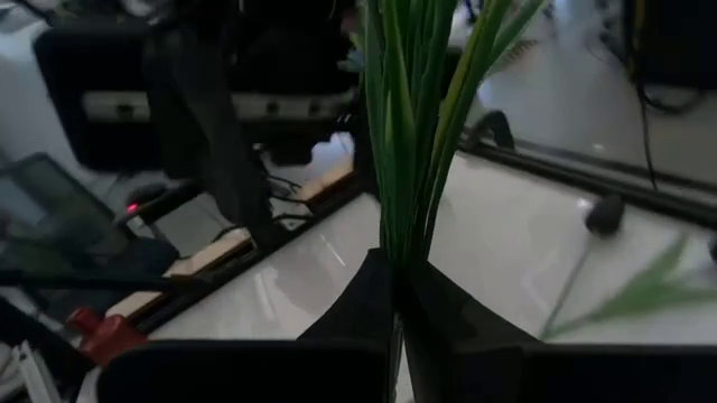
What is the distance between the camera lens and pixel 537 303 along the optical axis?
35.5 centimetres

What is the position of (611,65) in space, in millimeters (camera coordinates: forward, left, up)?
(2549, -1787, 977)

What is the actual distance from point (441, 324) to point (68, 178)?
2196 millimetres

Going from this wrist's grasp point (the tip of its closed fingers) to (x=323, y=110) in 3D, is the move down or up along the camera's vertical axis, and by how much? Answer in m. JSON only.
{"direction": "up", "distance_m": 0.063}

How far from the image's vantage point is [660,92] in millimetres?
2099

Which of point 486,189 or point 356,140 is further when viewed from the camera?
point 486,189

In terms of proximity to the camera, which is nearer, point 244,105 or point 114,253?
point 244,105

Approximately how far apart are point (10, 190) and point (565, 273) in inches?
83.39

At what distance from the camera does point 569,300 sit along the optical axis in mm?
343

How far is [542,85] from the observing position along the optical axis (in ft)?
9.00

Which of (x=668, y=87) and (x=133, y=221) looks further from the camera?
(x=668, y=87)

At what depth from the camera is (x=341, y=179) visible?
73.5cm

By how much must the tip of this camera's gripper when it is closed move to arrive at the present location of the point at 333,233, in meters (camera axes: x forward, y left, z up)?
(0.504, 0.059, -0.035)

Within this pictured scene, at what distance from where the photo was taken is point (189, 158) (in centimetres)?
15.1

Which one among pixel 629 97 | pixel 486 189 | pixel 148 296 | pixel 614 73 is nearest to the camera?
pixel 486 189

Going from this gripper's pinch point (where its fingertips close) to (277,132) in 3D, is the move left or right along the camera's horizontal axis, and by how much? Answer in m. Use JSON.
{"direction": "left", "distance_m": 0.053}

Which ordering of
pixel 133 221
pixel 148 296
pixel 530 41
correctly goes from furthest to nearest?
pixel 530 41, pixel 133 221, pixel 148 296

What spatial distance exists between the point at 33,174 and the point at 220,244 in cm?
154.8

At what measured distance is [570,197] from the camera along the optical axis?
0.45 meters

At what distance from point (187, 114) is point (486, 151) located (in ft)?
1.76

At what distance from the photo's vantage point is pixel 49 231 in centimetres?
158.7

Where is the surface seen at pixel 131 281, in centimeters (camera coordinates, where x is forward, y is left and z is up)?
(55.3, 35.7, -12.4)

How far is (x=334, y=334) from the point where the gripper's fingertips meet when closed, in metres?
0.05

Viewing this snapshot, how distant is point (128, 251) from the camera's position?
1747 millimetres

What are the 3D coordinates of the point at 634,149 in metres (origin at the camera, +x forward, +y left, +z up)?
(1.779, -1.365, 0.261)

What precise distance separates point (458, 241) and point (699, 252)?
0.770ft

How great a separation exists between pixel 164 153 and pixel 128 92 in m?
0.03
